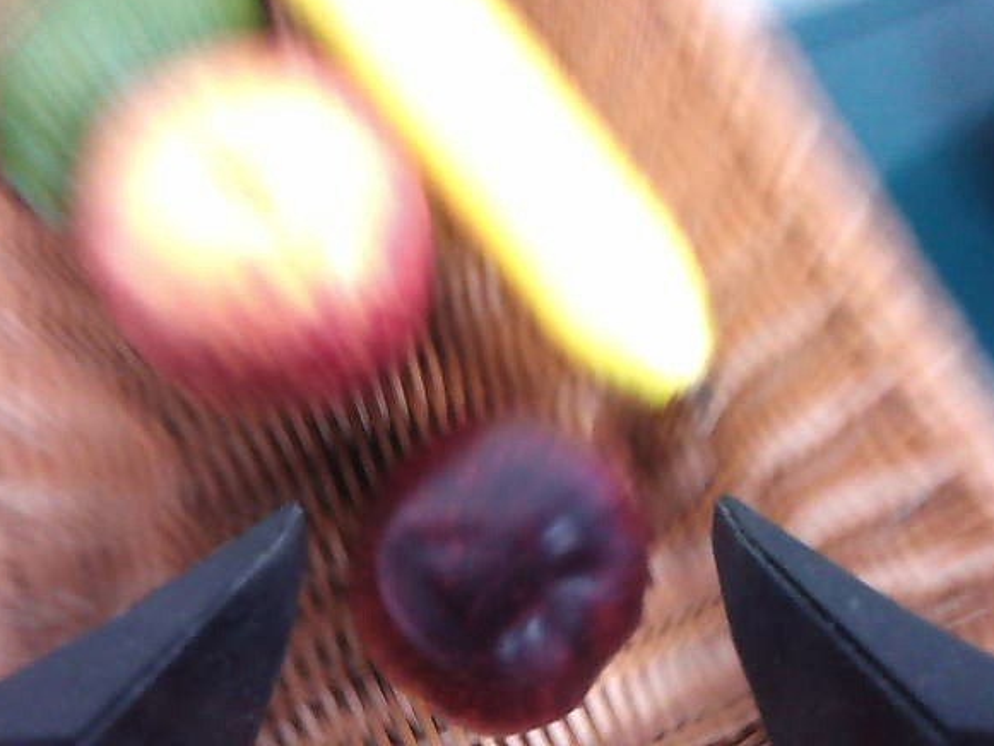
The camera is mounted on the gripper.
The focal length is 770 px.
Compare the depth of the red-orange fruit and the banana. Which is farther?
The banana lies farther out.
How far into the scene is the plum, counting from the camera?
About 136 millimeters.
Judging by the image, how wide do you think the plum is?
Just about 52 millimeters.
